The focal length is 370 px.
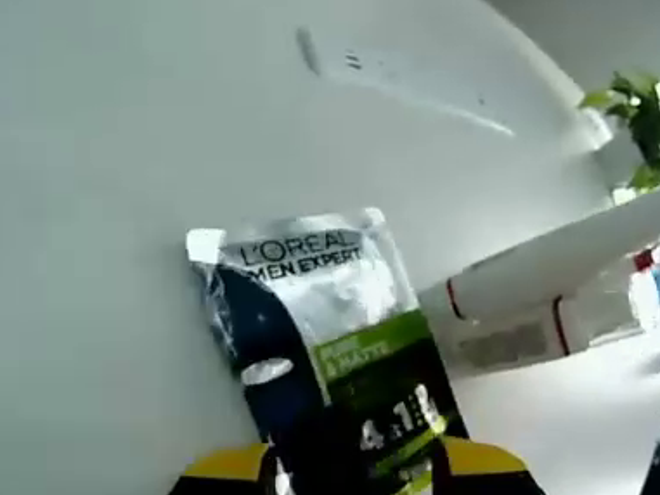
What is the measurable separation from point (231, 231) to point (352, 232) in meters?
0.068

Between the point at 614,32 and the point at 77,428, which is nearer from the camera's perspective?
the point at 77,428

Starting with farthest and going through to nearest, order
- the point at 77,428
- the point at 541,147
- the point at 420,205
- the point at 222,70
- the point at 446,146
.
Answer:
the point at 541,147 → the point at 446,146 → the point at 420,205 → the point at 222,70 → the point at 77,428

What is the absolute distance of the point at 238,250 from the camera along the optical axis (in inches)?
6.47

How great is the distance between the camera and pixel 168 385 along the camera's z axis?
0.422 feet

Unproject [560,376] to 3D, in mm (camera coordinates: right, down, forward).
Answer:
(209, 115, 272)

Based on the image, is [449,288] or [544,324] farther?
[449,288]

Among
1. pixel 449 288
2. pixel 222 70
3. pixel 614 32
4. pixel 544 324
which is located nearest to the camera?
pixel 544 324

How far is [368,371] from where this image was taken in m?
0.169

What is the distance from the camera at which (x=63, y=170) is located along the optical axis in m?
0.134

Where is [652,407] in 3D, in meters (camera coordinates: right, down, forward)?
(0.614, 0.295, 0.448)

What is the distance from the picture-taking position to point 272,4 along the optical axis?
10.22 inches

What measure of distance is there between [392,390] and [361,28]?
319 mm

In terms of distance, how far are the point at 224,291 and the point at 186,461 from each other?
7.3 centimetres

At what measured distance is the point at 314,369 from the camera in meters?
0.156

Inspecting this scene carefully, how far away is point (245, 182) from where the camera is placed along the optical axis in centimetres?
18.2

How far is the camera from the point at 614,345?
38.5cm

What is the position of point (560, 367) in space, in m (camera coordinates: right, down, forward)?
(0.212, 0.109, 0.278)

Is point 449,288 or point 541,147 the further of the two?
point 541,147

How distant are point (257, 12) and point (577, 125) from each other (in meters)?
0.867

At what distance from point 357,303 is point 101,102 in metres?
0.172

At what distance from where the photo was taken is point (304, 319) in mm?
164

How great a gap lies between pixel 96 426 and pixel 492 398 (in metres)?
0.230
